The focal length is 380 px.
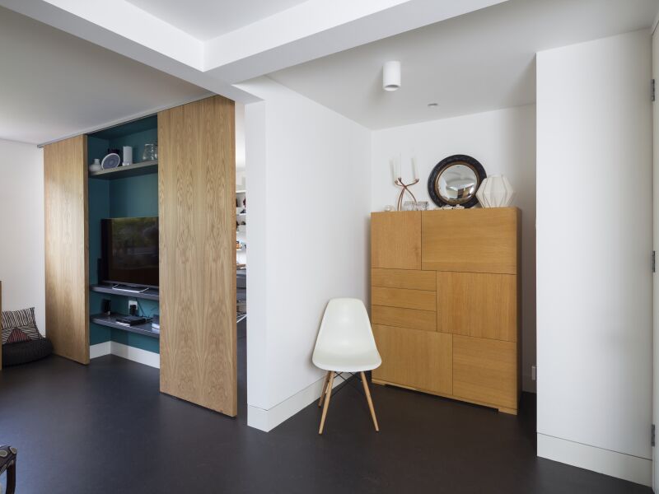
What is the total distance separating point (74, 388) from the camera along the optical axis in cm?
348

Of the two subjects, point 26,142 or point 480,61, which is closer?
point 480,61

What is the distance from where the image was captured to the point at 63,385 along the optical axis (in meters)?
3.54

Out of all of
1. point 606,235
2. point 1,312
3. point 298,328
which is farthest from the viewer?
point 1,312

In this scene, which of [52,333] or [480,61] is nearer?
[480,61]

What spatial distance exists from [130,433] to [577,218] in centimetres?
311

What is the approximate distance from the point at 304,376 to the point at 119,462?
1.27m

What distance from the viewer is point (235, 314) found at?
281 cm

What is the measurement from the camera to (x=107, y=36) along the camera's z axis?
1.73 m

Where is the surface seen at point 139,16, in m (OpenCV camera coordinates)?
(-0.88, -1.07, 1.82)

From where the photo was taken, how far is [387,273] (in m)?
3.31

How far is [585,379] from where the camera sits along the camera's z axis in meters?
2.07

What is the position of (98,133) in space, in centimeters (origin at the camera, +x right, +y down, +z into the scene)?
(-237, -117, 405)

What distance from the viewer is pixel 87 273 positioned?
13.3ft

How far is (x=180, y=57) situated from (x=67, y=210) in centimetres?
301

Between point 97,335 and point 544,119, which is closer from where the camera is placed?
point 544,119

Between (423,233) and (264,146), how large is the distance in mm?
1433

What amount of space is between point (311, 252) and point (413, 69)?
147cm

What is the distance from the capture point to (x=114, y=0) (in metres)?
1.72

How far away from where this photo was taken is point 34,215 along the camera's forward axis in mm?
4702

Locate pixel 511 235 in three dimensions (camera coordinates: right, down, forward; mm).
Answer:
(1316, -80, 2718)

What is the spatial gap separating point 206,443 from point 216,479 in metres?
0.42

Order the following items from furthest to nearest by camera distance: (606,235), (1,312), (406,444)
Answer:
(1,312), (406,444), (606,235)
